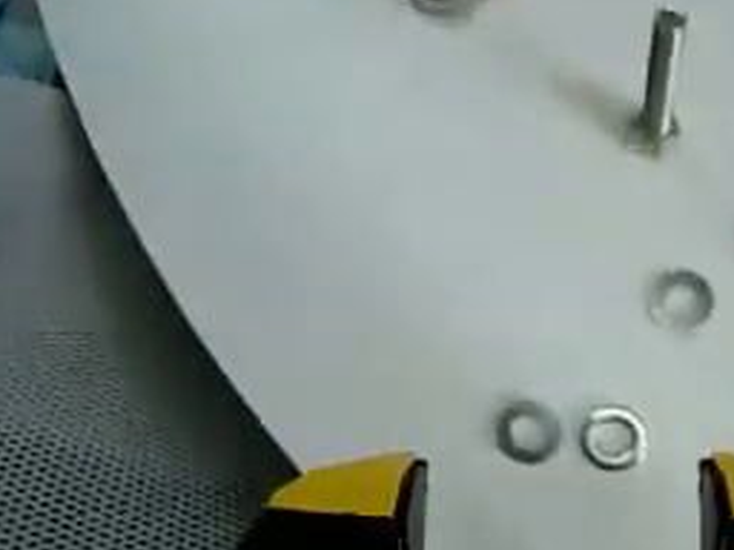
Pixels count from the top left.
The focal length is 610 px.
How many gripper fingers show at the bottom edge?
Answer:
Two gripper fingers show at the bottom edge.
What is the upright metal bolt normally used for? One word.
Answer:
Fastening
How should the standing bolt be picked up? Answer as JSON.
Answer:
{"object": "standing bolt", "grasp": "grip the shaft from both sides", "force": "gentle but firm", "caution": "avoid knocking it over"}
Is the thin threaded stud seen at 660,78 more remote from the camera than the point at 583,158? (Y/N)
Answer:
N
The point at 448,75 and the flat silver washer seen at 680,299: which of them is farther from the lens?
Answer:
the point at 448,75
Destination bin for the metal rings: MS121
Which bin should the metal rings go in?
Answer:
The metal rings should go in bin MS121.
